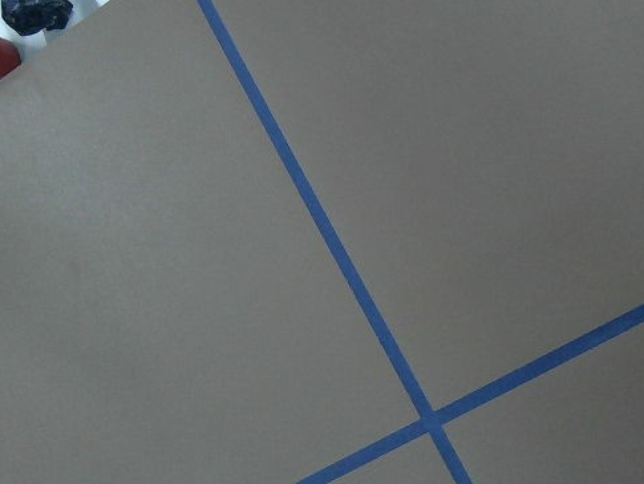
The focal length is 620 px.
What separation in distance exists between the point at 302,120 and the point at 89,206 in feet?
0.611

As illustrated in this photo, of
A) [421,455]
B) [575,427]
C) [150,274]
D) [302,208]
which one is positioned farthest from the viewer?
[150,274]

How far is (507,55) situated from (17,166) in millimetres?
396

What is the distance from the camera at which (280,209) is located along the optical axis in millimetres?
455

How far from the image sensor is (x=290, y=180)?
1.491 ft

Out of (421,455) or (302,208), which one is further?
(302,208)

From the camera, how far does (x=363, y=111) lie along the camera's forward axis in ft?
1.445

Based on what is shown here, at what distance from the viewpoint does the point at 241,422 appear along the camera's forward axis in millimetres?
458

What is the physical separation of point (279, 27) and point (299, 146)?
9.2 centimetres

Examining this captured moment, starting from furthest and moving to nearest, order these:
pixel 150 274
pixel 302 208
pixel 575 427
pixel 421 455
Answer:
pixel 150 274
pixel 302 208
pixel 421 455
pixel 575 427

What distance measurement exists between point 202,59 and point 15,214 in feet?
0.665

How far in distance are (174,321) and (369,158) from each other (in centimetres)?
19.2

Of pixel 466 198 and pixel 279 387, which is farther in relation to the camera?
pixel 279 387

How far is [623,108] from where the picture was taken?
0.392 metres

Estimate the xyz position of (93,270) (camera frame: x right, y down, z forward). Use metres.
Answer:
(-0.179, 0.022, 0.497)

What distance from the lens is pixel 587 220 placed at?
39.6 cm

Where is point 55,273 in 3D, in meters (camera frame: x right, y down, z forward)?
(-0.213, 0.025, 0.507)

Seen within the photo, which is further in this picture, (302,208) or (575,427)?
(302,208)

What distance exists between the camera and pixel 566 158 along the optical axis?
1.315ft

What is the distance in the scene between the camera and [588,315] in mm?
394

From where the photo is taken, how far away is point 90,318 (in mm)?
496

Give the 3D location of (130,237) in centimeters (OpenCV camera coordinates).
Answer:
(-14.8, -0.4, 48.9)
